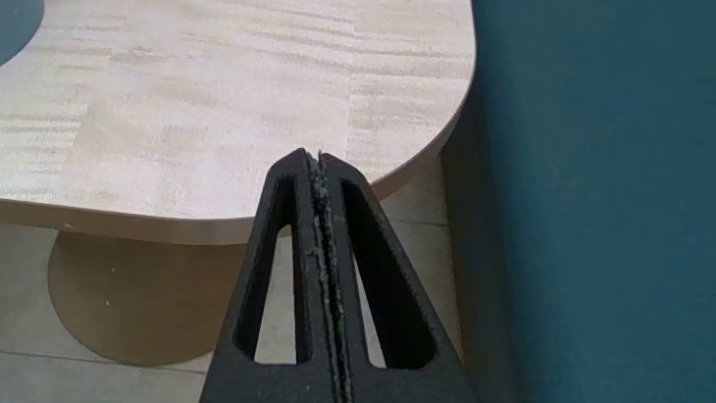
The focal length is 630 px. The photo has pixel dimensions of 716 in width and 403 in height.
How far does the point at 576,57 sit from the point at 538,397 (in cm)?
45.8

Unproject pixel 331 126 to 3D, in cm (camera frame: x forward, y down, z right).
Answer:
(31.6, -3.7, -1.5)

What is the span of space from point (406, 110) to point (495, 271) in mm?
460

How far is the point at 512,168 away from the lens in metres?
0.76

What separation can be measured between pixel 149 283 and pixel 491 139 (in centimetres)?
59.7

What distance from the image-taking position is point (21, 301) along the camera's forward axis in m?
0.97

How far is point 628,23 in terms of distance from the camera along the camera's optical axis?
924 mm

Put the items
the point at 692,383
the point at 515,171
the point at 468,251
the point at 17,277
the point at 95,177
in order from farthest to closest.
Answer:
1. the point at 17,277
2. the point at 468,251
3. the point at 515,171
4. the point at 692,383
5. the point at 95,177

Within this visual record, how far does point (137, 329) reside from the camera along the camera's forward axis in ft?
3.20

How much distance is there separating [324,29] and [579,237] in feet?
1.43

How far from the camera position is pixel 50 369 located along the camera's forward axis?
916mm

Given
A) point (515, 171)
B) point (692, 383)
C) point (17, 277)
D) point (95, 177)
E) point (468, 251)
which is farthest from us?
point (17, 277)

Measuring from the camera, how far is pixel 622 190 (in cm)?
73.9

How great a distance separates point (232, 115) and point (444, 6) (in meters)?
0.16

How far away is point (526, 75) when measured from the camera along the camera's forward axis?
0.84 m

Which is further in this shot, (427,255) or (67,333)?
(427,255)

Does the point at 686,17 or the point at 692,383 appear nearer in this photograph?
the point at 692,383

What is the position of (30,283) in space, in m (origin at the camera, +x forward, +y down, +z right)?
(0.997, 0.141, -0.555)

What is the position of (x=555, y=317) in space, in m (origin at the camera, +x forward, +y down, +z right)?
(0.649, 0.113, 0.188)

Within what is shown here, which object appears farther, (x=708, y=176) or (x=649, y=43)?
(x=649, y=43)

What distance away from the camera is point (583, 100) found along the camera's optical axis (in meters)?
0.82

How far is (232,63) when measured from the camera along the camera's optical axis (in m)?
0.34

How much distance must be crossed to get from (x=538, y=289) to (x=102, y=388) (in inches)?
25.41
